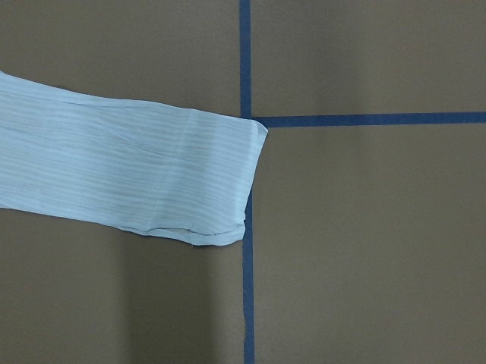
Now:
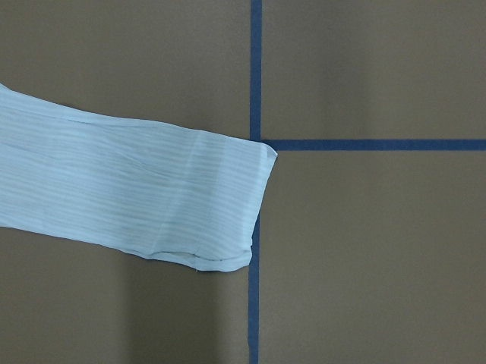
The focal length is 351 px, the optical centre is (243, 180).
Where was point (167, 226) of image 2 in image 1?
[162, 203]
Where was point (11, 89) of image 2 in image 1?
[5, 73]
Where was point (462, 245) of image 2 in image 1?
[447, 215]
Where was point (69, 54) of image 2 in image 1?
[62, 37]
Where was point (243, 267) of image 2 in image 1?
[237, 241]
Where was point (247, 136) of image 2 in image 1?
[238, 114]
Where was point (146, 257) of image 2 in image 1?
[143, 233]
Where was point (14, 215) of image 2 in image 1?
[12, 196]
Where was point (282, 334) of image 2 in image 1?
[275, 306]
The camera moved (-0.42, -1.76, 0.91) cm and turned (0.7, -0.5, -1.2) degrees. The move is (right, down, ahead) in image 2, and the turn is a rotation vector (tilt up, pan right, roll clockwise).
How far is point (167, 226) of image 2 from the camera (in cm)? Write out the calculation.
Match in image 1: (162, 203)
Lens distortion: small
Corrected for the turn = (162, 203) rotated by (-0.7, 0.5, 1.2) degrees = (165, 206)
Parallax in y = 206 - 226 = -20 px
Pixels from centre = 206 - 180 = 26 px
Depth = (focal length * move down - pixels from centre * move ahead) / parallax = (351 * (-1.76) - 26 * 0.91) / (-20) = (-617.76 - 23.66) / (-20) = -641.42 / (-20) = 32.1 cm
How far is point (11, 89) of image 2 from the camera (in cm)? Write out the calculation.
Match in image 1: (5, 73)
Lens distortion: small
Corrected for the turn = (5, 73) rotated by (-0.7, 0.5, 1.2) degrees = (13, 73)
Parallax in y = 73 - 89 = -16 px
Pixels from centre = 73 - 180 = -107 px
Depth = (focal length * move down - pixels from centre * move ahead) / parallax = (351 * (-1.76) - (-107) * 0.91) / (-16) = (-617.76 - (-97.37)) / (-16) = -520.39 / (-16) = 32.5 cm
